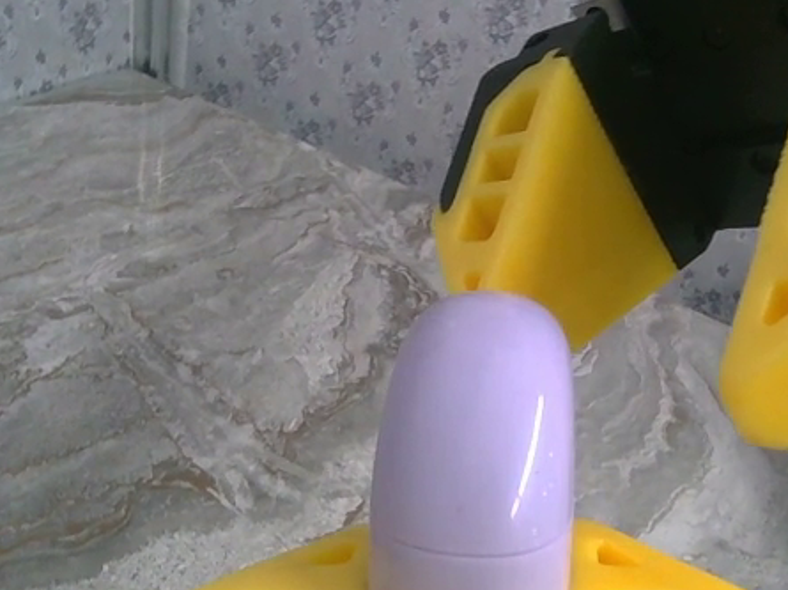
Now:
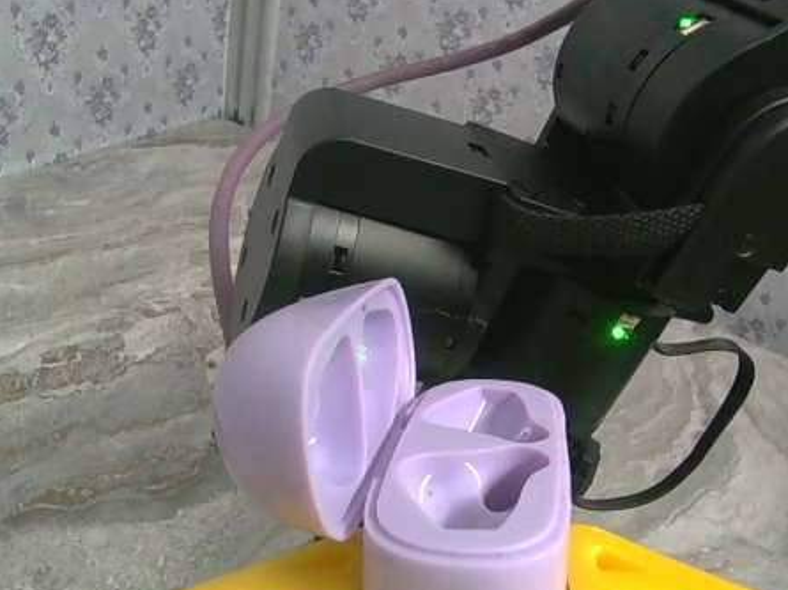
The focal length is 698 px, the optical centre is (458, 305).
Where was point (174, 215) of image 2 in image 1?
[79, 189]
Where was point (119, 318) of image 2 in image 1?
[18, 321]
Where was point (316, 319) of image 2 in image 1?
moved
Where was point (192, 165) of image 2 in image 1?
[98, 127]
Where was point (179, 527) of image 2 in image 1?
[106, 586]
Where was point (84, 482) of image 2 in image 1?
out of view
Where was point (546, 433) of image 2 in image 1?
moved
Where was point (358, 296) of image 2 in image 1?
moved
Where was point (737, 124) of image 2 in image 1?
moved
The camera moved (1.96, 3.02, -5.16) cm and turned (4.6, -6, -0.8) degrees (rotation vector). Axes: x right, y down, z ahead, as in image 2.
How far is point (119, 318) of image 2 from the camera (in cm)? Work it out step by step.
In image 1: (18, 321)
Lens distortion: small
Without the rotation = (18, 321) rotated by (-4.6, 6, 0.8) degrees = (112, 369)
Shift in y = 369 - 318 = 51 px
Pixels from centre = 369 - 305 = 64 px
Depth = (focal length × move down - pixels from centre × move ahead) / shift = (698 × 3.02 - 64 × (-5.16)) / 51 = (2107.96 - (-330.24)) / 51 = 2438.2 / 51 = 47.8 cm
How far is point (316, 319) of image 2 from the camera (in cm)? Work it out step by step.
In image 1: it moved, so can't triangulate
Depth ≈ 7.2 cm
